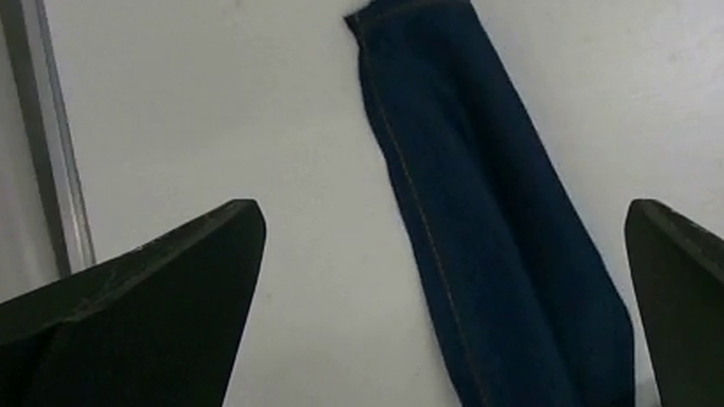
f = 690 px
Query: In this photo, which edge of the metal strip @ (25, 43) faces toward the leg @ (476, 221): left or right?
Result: right
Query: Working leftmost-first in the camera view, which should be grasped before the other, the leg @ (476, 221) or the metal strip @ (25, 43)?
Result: the metal strip
